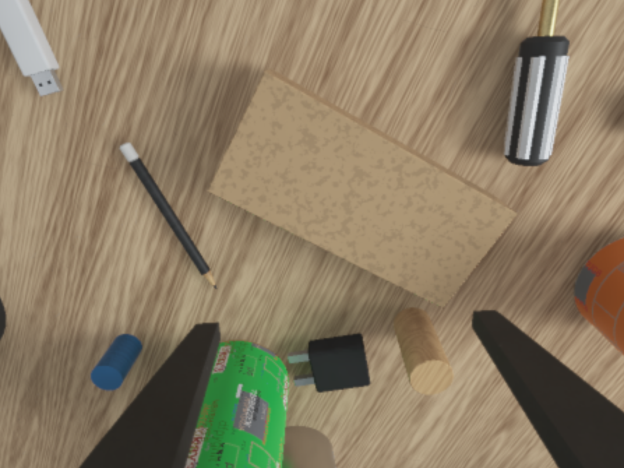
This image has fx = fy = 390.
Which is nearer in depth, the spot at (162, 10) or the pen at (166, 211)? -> spot at (162, 10)
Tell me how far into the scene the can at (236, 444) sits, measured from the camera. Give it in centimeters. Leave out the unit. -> 22.3
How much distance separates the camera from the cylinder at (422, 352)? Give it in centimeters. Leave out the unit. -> 24.5
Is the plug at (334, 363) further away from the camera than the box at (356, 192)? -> yes
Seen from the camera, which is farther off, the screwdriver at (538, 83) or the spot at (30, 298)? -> spot at (30, 298)
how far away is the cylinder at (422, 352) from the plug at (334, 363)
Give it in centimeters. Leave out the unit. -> 6.8
